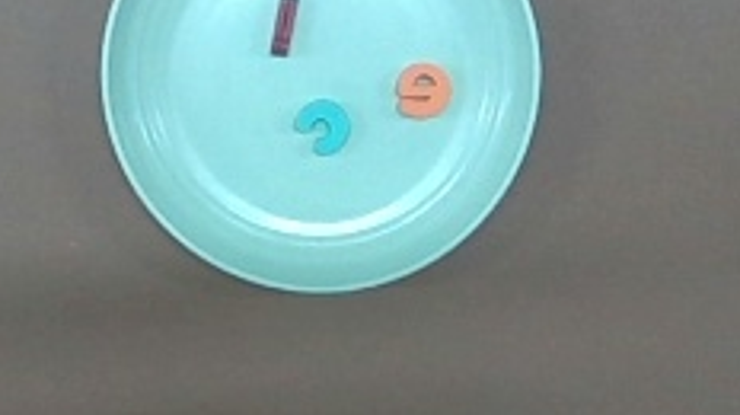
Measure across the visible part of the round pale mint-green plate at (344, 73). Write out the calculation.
Real size ≈ 19.6 cm
Endpoints: (103, 73), (537, 73)
Size in the image = 537 − 103 = 434 px
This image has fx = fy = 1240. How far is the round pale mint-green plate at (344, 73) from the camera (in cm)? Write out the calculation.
Depth = focal length × real size / size in the image = 1240 × 19.6 / 434 = 56.0 cm
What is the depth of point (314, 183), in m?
0.583
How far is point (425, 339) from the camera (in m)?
0.608
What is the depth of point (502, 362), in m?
0.612
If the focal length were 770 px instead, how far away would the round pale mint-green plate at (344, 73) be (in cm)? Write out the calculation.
Depth = focal length × real size / size in the image = 770 × 19.6 / 434 = 34.8 cm
